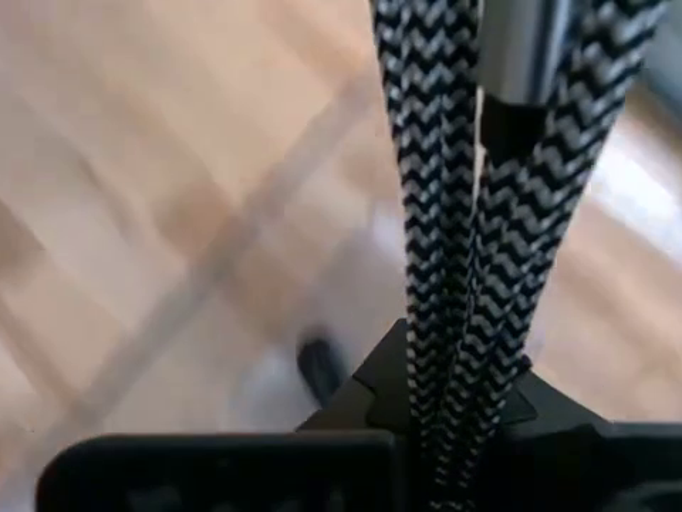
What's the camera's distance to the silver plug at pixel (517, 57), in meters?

0.043 m from the camera.

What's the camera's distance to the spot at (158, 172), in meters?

0.266 m from the camera.

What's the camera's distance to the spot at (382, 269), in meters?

0.258 m from the camera.

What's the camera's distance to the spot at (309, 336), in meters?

0.246 m from the camera.

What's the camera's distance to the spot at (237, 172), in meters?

0.268 m from the camera.

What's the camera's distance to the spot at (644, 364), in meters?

0.252 m from the camera.

